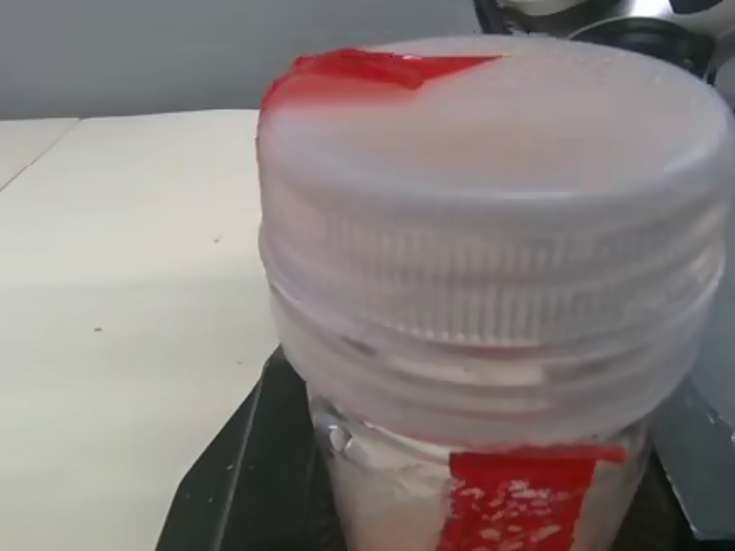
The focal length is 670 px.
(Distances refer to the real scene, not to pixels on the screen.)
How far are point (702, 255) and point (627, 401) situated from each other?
0.01 m

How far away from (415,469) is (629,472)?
0.02 metres

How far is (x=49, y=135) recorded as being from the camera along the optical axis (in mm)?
553

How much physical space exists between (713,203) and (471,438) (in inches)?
1.12

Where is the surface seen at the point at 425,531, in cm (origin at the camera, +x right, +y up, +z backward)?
(0.5, -2.3, -5.8)

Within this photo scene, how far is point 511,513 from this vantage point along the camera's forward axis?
56 millimetres

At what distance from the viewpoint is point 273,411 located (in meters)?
0.07

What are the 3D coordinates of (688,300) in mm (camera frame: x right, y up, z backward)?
(28, -2, -57)

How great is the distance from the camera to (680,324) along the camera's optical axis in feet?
0.19

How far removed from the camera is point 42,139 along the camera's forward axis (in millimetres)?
549

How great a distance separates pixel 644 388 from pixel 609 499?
0.01 m

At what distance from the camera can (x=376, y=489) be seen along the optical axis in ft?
0.20

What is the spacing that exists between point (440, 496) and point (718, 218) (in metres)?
0.03

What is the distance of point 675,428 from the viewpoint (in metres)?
0.06

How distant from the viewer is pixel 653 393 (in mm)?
58

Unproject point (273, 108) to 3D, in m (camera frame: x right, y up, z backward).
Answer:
(-0.008, 0.015, -0.059)

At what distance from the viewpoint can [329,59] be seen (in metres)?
0.06
